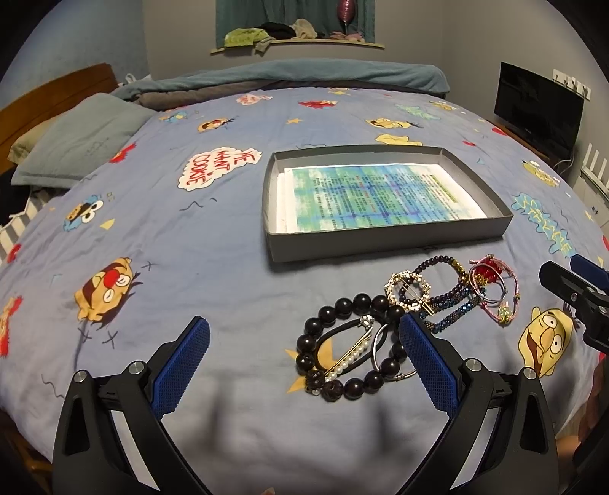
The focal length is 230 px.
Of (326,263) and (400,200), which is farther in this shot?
(400,200)

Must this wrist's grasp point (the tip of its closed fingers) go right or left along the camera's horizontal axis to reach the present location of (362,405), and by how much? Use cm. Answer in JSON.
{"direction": "right", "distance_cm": 4.1}

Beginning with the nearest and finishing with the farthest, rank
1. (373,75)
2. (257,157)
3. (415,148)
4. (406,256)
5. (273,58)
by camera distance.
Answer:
(406,256)
(415,148)
(257,157)
(373,75)
(273,58)

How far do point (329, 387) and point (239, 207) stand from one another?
9.33 inches

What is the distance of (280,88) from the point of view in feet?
3.079

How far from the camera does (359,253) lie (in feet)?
0.728

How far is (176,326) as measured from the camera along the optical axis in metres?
0.174

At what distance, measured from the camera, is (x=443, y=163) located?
1.105 ft

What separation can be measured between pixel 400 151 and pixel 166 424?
450 millimetres

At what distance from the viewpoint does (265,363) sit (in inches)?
6.24

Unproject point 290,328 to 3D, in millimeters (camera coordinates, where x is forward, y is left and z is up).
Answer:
(178, 11, -61)

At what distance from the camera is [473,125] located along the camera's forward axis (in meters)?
0.580

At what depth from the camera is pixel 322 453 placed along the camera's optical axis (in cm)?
11.2

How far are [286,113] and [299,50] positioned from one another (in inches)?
68.39

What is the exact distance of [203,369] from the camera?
15.2cm

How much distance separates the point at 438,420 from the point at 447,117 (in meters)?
0.861

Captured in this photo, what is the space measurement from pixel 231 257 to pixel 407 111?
0.733 metres

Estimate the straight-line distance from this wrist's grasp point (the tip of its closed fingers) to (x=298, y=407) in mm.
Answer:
73

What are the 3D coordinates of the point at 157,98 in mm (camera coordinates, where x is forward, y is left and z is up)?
(817, 738, 768)

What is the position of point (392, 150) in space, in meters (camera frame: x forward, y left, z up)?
(0.335, -0.142, 0.162)

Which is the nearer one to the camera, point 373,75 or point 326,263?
point 326,263

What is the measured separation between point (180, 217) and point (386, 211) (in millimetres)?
268

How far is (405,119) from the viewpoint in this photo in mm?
555

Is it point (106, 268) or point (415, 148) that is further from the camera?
point (415, 148)

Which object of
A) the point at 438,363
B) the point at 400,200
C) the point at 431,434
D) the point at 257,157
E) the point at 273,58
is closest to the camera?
the point at 438,363

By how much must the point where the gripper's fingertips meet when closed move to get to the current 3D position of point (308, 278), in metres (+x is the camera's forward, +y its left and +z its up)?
(0.082, -0.004, 0.011)

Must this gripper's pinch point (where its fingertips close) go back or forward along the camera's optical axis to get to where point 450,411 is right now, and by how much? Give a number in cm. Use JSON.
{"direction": "back", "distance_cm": 7.8}
